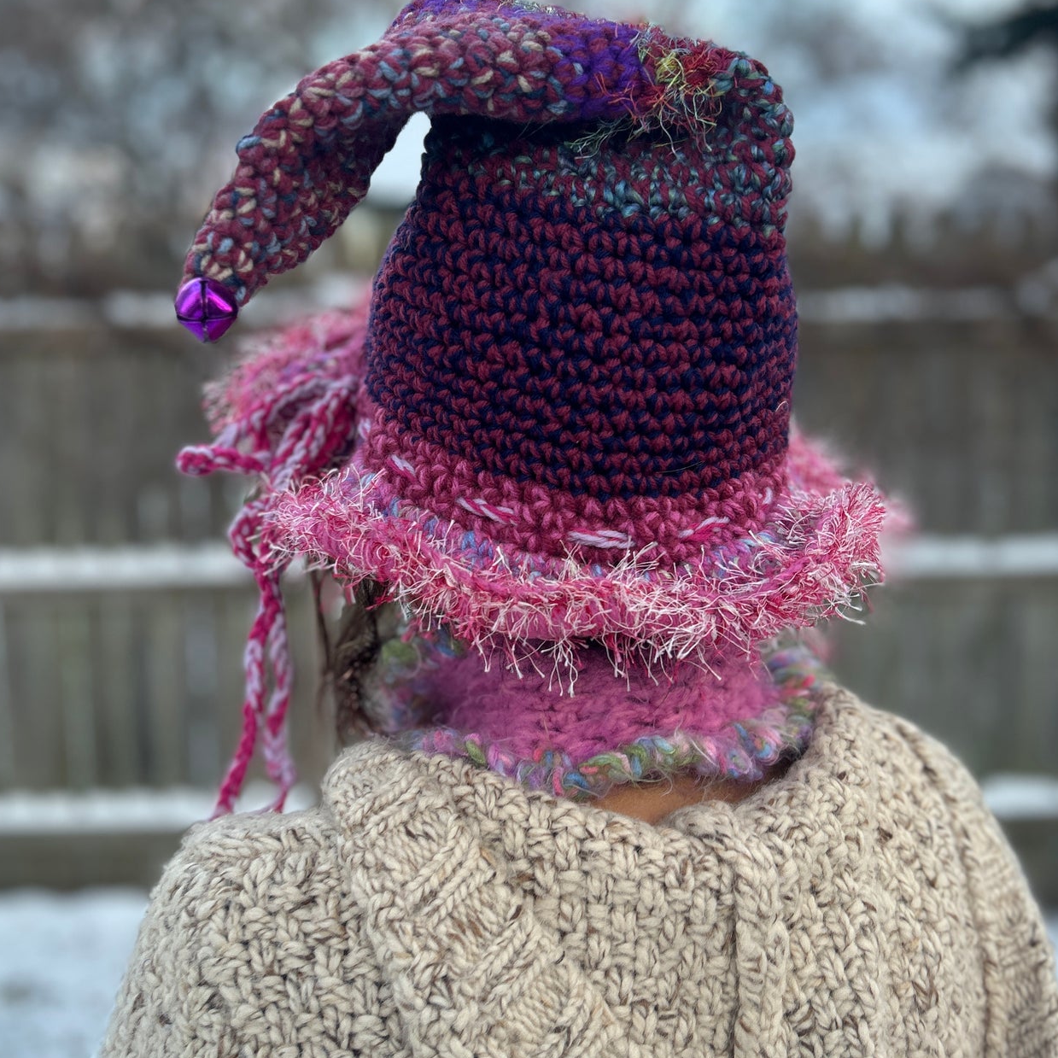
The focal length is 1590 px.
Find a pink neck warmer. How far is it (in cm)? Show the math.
Position in the image: (599, 714)
Opposite edges: (379, 707), (810, 721)
Apparent size = √((810 − 379)² + (721 − 707)²) = 431 px
Physical size ≈ 18.5 cm
Depth = focal length × physical size / apparent size = 1590 × 18.5 / 431 = 68.2 cm
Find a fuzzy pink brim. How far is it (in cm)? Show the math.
Position in the image: (597, 593)
Opposite edges: (276, 545), (878, 574)
Apparent size = √((878 − 276)² + (574 − 545)²) = 603 px
Physical size ≈ 24.6 cm
Depth = focal length × physical size / apparent size = 1590 × 24.6 / 603 = 64.9 cm
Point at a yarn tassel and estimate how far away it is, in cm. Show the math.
Position in the image: (281, 451)
Opposite edges: (231, 811), (301, 322)
Apparent size = √((301 − 231)² + (811 − 322)²) = 494 px
Physical size ≈ 23.5 cm
Depth = focal length × physical size / apparent size = 1590 × 23.5 / 494 = 75.6 cm
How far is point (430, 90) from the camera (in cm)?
59.6
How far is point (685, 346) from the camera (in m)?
0.64
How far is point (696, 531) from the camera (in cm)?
65.8
